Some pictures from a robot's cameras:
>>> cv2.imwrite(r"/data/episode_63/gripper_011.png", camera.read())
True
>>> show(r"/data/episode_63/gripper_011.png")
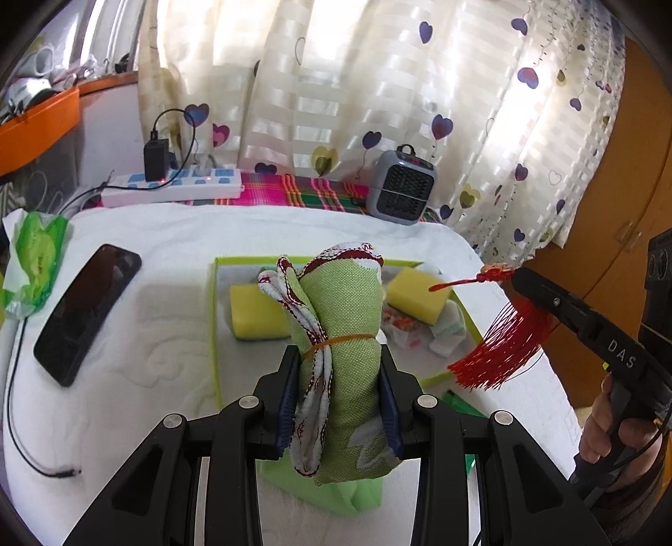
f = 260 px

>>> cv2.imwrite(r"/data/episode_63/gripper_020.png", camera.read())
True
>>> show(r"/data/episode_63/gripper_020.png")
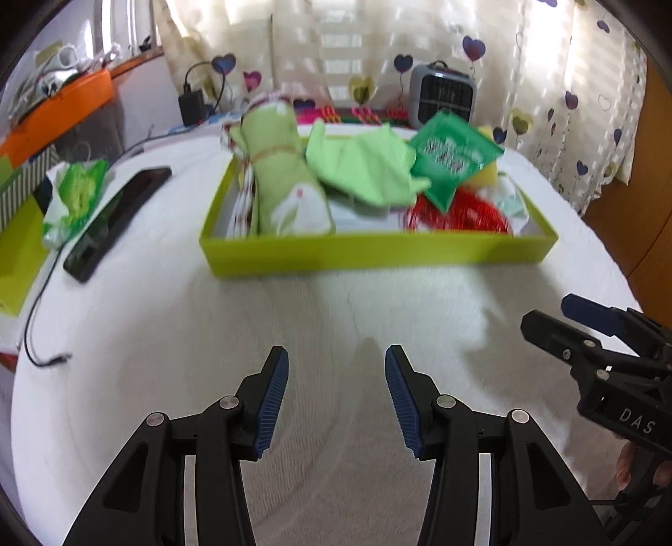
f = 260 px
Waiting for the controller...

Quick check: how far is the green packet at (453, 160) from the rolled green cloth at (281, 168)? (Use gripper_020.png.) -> 128 millimetres
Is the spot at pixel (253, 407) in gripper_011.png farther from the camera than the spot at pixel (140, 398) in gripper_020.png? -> no
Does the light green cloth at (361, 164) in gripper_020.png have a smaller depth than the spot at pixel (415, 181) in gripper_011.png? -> yes
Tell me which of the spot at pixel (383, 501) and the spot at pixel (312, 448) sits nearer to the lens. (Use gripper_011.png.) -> the spot at pixel (312, 448)
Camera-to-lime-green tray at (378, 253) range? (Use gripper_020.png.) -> 156 millimetres
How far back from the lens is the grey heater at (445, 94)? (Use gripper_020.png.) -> 315 millimetres
